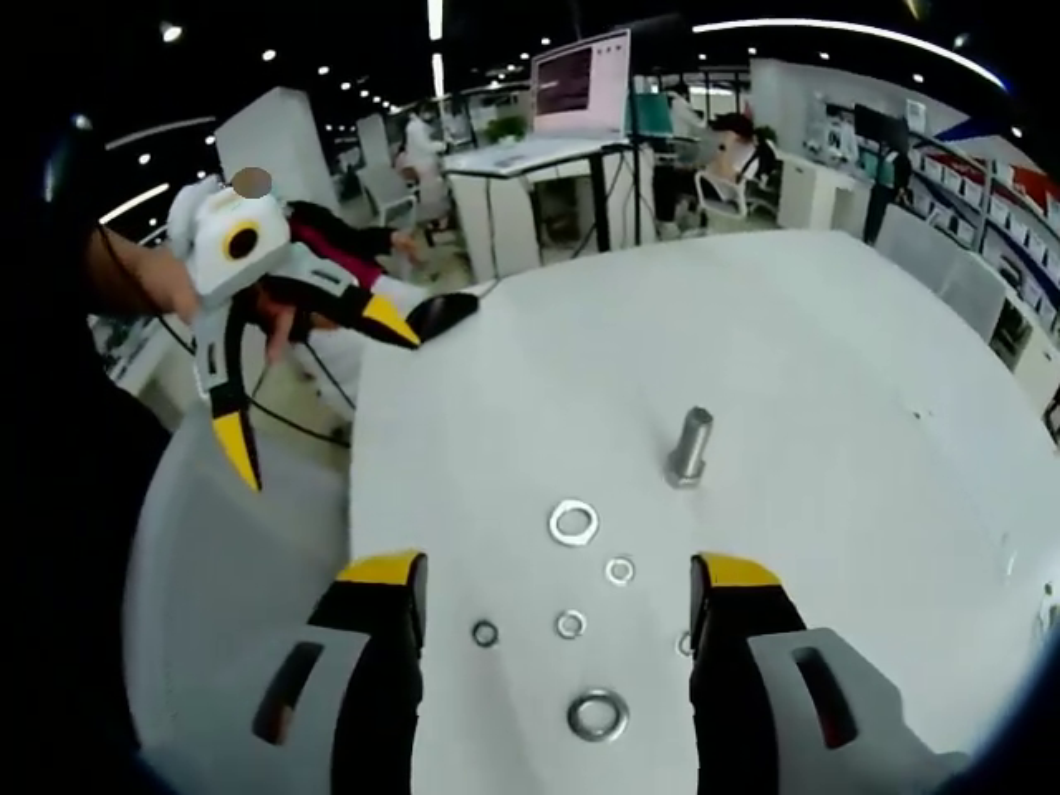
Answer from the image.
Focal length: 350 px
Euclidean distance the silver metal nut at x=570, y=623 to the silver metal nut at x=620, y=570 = 0.05 meters
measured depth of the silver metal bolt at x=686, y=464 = 0.22 meters
